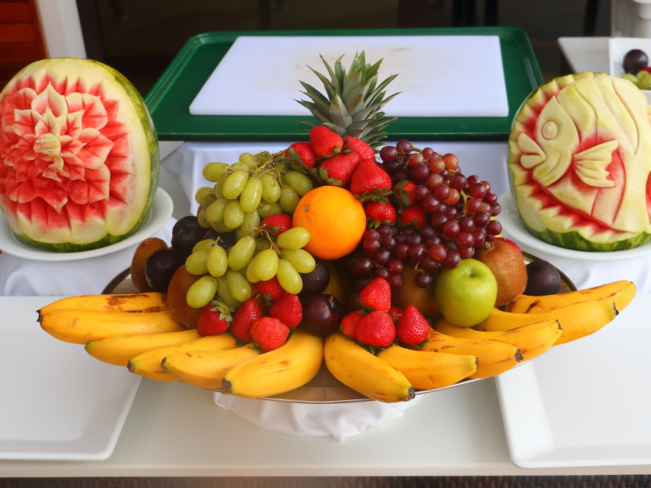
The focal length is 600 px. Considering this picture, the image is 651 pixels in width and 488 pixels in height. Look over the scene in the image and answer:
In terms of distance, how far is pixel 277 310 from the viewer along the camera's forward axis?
27.9 inches

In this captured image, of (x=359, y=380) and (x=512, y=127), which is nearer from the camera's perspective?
(x=359, y=380)

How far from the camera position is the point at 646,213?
0.96 meters

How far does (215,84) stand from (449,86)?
1.99ft

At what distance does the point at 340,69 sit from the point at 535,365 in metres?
0.51

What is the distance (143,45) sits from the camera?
4.12 meters

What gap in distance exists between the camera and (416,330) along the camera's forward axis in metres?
0.68

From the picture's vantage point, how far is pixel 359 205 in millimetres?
745

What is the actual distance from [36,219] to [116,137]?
0.20 m

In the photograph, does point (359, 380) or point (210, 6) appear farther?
point (210, 6)

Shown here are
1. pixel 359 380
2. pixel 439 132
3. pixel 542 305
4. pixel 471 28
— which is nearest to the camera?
pixel 359 380

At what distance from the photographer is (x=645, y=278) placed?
1.01 meters

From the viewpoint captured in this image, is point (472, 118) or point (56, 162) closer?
point (56, 162)

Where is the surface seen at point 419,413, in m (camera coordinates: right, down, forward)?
(0.12, 0.22, 0.76)

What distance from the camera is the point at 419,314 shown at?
0.70 metres

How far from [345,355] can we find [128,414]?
0.32 meters

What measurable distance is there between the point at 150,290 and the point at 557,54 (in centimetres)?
353

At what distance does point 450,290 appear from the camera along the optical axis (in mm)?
718

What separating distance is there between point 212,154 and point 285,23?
9.99ft

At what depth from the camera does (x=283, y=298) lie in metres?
0.71

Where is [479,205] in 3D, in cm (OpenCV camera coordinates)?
(20, -5, 75)

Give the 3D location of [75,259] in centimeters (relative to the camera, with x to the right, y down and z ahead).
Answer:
(-44, 3, 106)

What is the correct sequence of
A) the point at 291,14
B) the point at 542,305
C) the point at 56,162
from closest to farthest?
the point at 542,305
the point at 56,162
the point at 291,14
